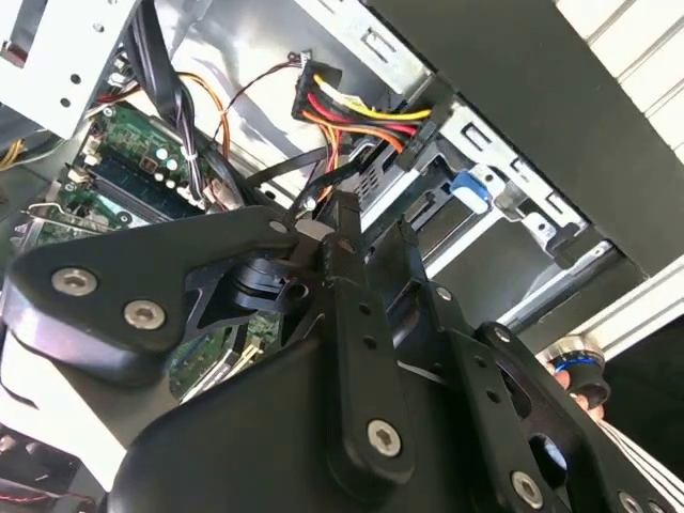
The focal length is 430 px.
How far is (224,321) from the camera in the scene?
103mm

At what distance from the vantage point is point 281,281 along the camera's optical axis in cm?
10.8

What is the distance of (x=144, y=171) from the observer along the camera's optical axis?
12.30 inches

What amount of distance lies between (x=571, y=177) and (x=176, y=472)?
0.16m

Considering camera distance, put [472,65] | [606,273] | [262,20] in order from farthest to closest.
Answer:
[262,20] > [606,273] > [472,65]

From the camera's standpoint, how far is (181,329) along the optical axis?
69 millimetres

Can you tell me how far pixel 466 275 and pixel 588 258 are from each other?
0.319 feet

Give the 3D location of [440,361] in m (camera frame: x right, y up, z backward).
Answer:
(0.023, -0.024, -0.095)

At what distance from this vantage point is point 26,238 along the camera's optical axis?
318 mm

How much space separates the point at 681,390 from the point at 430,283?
0.79 meters

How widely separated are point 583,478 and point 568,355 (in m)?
0.40

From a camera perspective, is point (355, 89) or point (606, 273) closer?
point (606, 273)

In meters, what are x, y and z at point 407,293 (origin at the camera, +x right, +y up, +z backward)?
(0.020, -0.011, -0.124)

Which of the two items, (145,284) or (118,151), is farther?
(118,151)

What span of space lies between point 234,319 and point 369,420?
5.2cm

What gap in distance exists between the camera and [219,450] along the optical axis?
5.7cm

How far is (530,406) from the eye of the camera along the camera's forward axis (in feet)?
0.33

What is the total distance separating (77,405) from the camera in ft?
0.20

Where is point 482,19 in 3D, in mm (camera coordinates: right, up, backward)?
(43, 71, -127)

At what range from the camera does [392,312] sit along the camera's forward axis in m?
0.12

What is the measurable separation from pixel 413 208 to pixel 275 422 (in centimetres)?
13.7

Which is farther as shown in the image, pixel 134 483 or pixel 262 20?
pixel 262 20

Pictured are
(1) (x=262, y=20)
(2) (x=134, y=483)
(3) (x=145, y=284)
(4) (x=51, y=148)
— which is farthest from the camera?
(4) (x=51, y=148)
